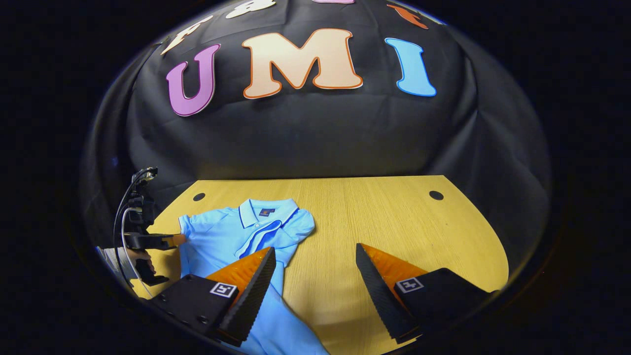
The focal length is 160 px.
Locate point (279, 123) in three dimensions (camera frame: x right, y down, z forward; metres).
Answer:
(-0.111, -0.199, 0.438)

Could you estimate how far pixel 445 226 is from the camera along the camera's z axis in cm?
27.3

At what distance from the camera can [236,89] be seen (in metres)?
0.360

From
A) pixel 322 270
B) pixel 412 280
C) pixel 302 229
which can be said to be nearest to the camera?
pixel 412 280

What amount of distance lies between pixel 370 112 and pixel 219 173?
1.953ft

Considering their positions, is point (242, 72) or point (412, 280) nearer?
point (412, 280)

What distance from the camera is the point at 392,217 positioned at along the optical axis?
0.336m

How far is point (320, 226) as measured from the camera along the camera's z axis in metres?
0.332

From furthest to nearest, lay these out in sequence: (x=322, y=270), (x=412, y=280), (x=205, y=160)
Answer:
(x=205, y=160), (x=322, y=270), (x=412, y=280)

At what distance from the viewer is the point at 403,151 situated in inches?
18.82

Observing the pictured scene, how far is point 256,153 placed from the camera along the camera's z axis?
0.495m

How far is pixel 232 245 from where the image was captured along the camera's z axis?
0.945 ft

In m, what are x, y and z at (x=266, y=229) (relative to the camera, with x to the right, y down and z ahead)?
(-0.105, 0.116, 0.309)

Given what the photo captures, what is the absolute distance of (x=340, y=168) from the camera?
52.4cm

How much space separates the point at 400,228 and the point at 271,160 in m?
0.444

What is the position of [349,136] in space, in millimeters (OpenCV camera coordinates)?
(102, -156, 459)

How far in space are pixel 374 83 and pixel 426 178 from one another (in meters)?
0.412

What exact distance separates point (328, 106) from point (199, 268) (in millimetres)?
566

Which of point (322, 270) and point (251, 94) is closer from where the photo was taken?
point (322, 270)

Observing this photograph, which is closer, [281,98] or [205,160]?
[281,98]

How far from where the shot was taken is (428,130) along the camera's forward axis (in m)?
0.431

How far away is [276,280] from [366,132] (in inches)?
19.08

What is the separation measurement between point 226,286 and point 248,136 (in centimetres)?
49.1
